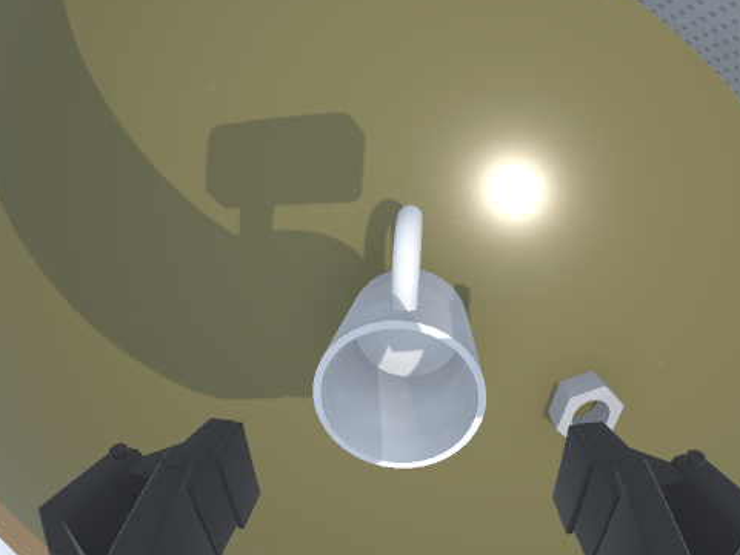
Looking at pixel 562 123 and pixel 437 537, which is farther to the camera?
pixel 437 537

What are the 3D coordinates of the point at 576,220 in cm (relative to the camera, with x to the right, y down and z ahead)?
(11.0, -3.2, 19.3)

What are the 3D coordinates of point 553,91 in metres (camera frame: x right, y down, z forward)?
(0.093, -0.099, 0.179)

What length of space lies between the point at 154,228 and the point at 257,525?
0.808 feet

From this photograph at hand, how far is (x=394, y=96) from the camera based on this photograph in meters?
0.192

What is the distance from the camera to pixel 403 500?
0.834 ft

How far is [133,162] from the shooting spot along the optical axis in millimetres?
221

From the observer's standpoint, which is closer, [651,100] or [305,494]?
[651,100]

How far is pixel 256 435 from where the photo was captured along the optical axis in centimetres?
25.6

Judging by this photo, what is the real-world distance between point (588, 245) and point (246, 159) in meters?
0.194

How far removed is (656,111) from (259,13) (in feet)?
0.755

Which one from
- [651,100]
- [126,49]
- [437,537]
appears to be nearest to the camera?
[651,100]

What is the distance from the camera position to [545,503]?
24.1 centimetres

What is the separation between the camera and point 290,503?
0.270 metres

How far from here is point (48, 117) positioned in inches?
8.75

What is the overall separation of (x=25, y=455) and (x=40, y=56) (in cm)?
43.8

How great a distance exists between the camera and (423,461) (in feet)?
0.489
